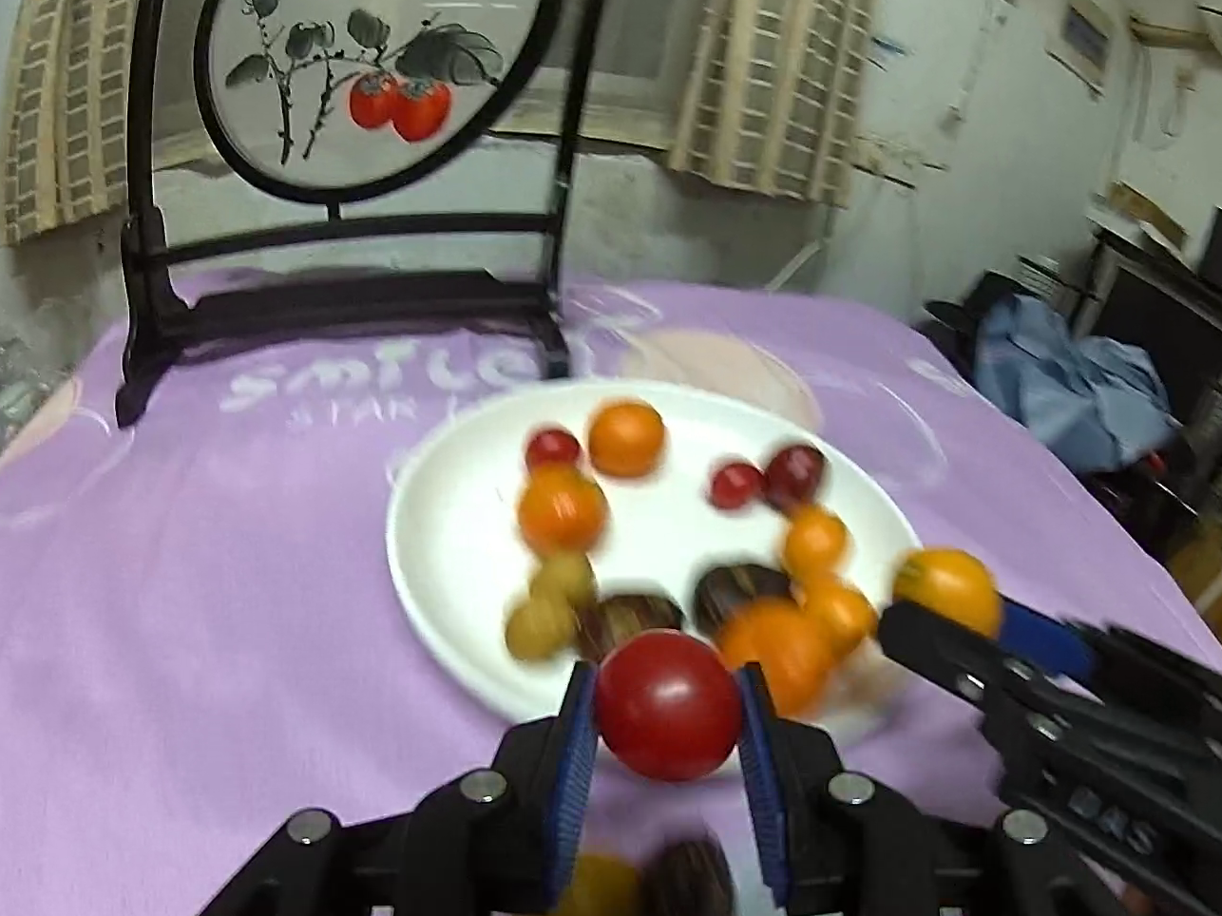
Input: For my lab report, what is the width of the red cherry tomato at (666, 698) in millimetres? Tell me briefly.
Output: Maybe 27 mm.
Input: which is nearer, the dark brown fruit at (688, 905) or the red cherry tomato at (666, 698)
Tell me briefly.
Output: Should be the red cherry tomato.
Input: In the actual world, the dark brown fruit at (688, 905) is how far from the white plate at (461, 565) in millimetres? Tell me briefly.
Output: 173 mm
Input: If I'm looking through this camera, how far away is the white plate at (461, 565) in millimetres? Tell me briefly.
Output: 251 mm or so.
